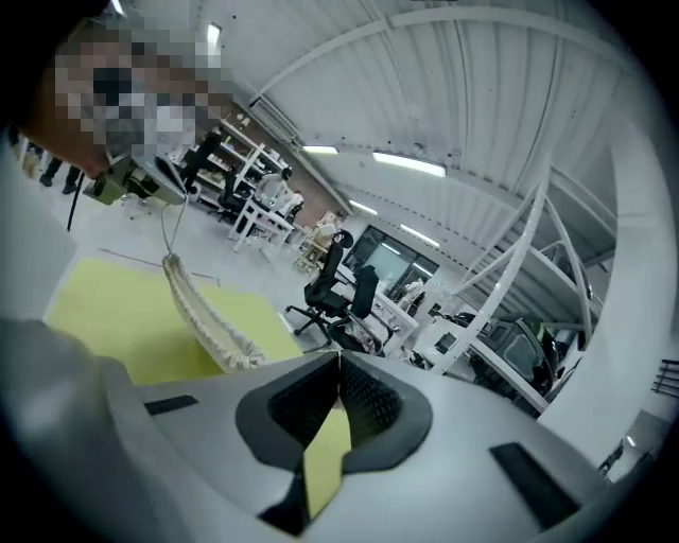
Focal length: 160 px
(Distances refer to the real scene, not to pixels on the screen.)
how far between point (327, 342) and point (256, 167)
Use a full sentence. The direct distance between point (327, 342) and point (256, 167) works out to 4.2 meters.
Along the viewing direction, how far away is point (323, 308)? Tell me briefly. The camera is separated from point (323, 308) by 1.6 meters.
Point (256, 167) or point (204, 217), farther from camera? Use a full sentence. Of the pair point (256, 167) and point (204, 217), the one farther out is point (256, 167).
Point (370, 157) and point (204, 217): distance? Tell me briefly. Between point (370, 157) and point (204, 217), the distance is 3.4 meters.
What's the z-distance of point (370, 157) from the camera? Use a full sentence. From the viewpoint of this photo, point (370, 157) is 2.6 meters away.
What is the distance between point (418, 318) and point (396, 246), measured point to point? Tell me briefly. The distance of point (418, 318) from point (396, 246) is about 2.3 meters.
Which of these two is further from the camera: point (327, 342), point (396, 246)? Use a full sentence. Measured from the camera, the farther of point (327, 342) and point (396, 246) is point (396, 246).
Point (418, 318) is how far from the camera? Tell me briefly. Measured from the camera, point (418, 318) is 4.5 meters away.
